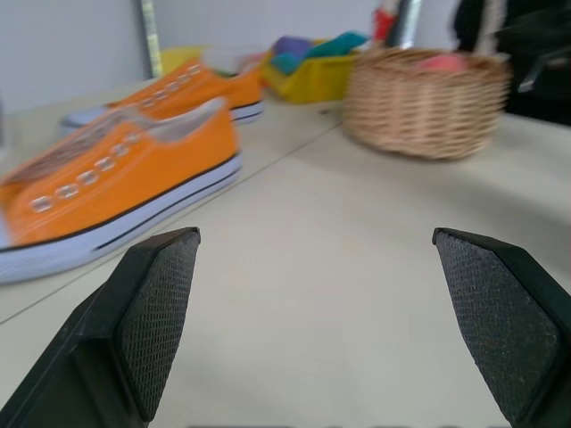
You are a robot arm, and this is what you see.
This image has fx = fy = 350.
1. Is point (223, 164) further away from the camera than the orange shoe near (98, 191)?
yes
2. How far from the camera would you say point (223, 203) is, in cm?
Looks like 34.3 cm.
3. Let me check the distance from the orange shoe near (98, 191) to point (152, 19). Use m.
Somewhere around 0.804 m.
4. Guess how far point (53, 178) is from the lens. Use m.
Approximately 0.270 m.
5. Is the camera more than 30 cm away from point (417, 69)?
yes
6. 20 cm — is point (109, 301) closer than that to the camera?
yes
